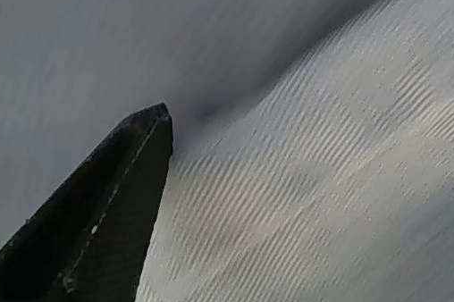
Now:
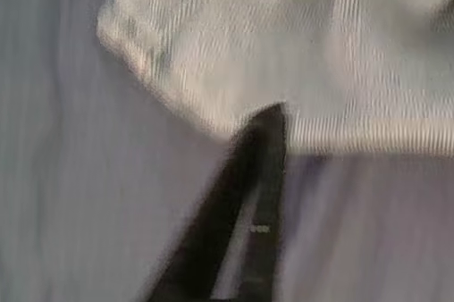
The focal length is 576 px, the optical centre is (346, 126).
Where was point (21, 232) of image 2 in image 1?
out of view
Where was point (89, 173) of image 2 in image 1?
out of view
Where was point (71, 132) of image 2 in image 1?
out of view
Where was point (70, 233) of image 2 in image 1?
out of view
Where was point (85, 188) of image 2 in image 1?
out of view
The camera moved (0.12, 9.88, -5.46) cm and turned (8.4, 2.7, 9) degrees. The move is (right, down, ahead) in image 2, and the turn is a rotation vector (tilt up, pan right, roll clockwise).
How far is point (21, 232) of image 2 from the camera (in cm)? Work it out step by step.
Match in image 1: out of view, so can't triangulate
Depth by eye ~ 22.9 cm
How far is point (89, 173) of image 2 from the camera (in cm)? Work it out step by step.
Match in image 1: out of view, so can't triangulate
Depth by eye ~ 22.2 cm
